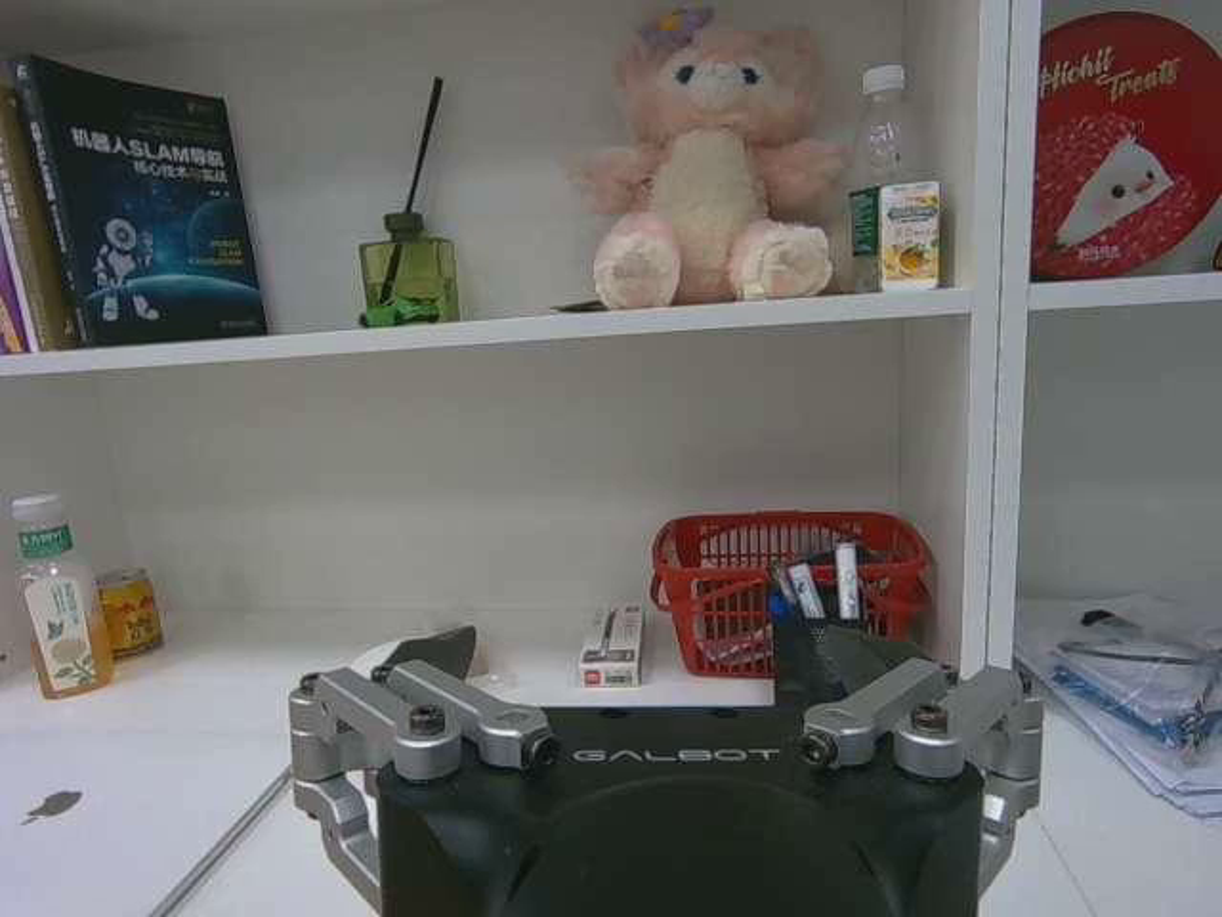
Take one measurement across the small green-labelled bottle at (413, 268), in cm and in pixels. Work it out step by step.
Actual size ≈ 10.0 cm
Edge pixels: (362, 270), (455, 267)
Apparent size = √((455 - 362)² + (270 - 267)²) = 93 px
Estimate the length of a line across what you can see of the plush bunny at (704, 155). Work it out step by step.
Actual size ≈ 21.2 cm
Edge pixels: (586, 164), (831, 146)
Apparent size = √((831 - 586)² + (164 - 146)²) = 246 px
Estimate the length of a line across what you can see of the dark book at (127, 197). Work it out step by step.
Actual size ≈ 19.3 cm
Edge pixels: (50, 212), (238, 177)
Apparent size = √((238 - 50)² + (212 - 177)²) = 191 px
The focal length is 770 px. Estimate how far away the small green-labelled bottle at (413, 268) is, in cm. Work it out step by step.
Distance from the camera = focal length · actual size / apparent size = 770 · 10.0 / 93 = 82.8 cm
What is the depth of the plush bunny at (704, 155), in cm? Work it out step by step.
Distance from the camera = focal length · actual size / apparent size = 770 · 21.2 / 246 = 66.4 cm
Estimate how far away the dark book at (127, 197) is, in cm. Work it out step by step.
Distance from the camera = focal length · actual size / apparent size = 770 · 19.3 / 191 = 77.8 cm
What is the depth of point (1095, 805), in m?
0.519
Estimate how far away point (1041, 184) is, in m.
0.671
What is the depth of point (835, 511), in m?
0.845
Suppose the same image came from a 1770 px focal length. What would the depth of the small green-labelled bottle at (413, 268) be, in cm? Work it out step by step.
Distance from the camera = focal length · actual size / apparent size = 1770 · 10.0 / 93 = 190.3 cm
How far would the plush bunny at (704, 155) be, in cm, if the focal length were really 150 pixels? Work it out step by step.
Distance from the camera = focal length · actual size / apparent size = 150 · 21.2 / 246 = 12.9 cm
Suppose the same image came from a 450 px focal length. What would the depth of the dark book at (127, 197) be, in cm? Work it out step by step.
Distance from the camera = focal length · actual size / apparent size = 450 · 19.3 / 191 = 45.5 cm
